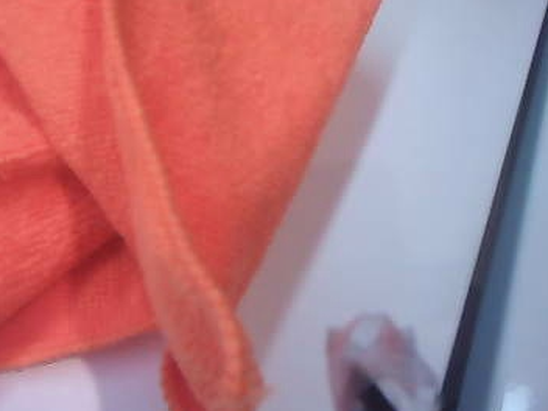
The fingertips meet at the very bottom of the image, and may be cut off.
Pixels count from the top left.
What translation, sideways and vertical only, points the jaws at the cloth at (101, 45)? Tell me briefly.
Just 2.2 cm left and 1.3 cm up.
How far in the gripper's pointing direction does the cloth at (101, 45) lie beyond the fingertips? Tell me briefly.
Around 8.6 cm to go.
